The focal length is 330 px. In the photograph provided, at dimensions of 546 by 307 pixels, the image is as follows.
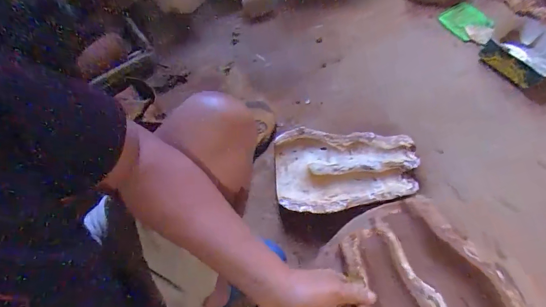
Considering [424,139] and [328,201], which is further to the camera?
[424,139]

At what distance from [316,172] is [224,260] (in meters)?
0.457

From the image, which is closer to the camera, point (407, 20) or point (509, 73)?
point (509, 73)

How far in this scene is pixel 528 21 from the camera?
1.019 m

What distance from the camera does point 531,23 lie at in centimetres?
101.6

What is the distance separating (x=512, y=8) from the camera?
1.039 meters

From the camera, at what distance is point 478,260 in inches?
17.73

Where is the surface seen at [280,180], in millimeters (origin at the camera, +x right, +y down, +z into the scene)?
(20, 67, 831)

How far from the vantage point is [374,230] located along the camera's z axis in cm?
47.7

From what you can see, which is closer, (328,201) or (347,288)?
(347,288)

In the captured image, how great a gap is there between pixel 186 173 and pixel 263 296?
6.98 inches

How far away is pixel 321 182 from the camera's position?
810mm

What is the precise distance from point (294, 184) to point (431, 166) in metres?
0.409

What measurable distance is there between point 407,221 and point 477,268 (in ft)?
0.346

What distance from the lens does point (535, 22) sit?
39.57 inches

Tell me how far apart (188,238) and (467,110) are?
0.923 meters

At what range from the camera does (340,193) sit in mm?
791

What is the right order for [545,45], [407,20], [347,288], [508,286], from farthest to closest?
[407,20]
[545,45]
[508,286]
[347,288]

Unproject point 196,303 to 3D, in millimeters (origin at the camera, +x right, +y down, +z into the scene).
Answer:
(-110, 217, 476)

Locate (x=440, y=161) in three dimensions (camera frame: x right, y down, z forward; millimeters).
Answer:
(470, 23, 923)

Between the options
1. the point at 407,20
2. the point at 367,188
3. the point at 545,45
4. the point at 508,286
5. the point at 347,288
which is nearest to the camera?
the point at 347,288

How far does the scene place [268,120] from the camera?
973 millimetres

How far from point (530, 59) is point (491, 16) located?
0.792 ft
